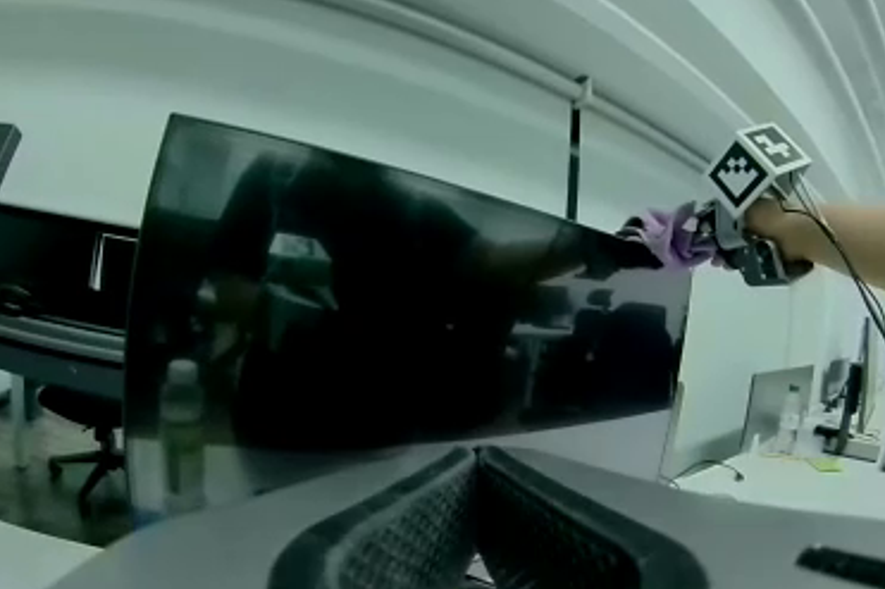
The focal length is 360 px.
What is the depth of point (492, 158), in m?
0.866
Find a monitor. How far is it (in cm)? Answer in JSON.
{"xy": [351, 304], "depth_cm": 27.1}
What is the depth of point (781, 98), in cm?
111.1
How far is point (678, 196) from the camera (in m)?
1.224
